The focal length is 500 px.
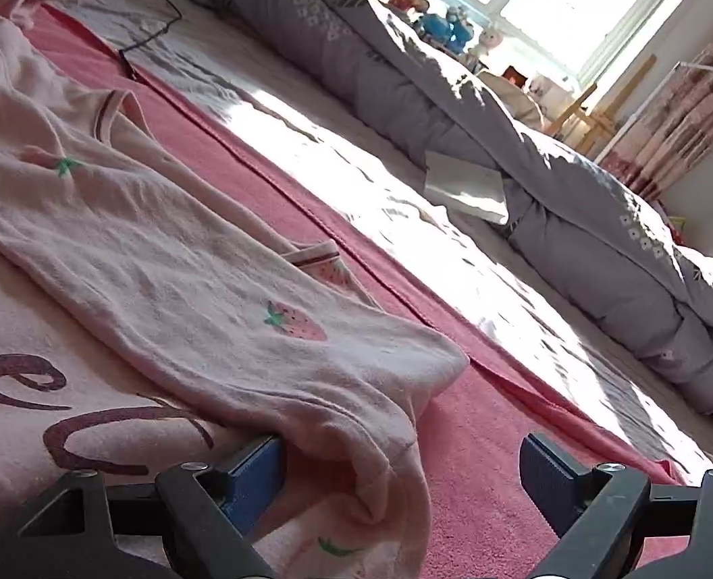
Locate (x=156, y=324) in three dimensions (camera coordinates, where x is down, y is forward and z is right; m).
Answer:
(0.012, 0.178, -0.074)

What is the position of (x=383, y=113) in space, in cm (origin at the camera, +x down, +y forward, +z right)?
(-31.8, 87.6, 4.5)

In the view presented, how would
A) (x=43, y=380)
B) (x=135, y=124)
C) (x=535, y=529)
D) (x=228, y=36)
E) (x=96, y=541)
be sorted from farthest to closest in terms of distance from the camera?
1. (x=228, y=36)
2. (x=135, y=124)
3. (x=535, y=529)
4. (x=43, y=380)
5. (x=96, y=541)

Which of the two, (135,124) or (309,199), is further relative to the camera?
(309,199)

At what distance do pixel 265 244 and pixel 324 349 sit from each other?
0.321 feet

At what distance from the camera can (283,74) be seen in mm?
827

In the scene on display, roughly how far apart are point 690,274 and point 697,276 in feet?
0.06

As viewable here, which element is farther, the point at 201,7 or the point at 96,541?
the point at 201,7

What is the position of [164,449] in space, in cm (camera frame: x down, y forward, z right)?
(4.4, 12.9, -5.4)

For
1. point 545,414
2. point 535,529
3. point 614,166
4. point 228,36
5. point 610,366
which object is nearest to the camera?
point 535,529

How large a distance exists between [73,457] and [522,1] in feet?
10.63

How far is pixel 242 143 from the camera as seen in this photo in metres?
0.42

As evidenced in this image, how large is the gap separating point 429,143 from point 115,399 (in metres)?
0.81

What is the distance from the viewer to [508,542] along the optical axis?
0.704ft

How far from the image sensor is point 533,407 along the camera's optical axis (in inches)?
14.64

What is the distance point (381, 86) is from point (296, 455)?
840mm

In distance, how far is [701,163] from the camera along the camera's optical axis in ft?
6.47

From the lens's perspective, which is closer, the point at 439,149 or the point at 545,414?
the point at 545,414

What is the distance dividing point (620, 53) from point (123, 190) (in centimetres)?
283.1

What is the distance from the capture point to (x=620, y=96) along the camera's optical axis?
2061 mm

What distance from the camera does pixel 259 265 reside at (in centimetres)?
25.5

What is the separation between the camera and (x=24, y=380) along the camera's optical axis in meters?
0.12

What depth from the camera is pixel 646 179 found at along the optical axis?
193.3 cm
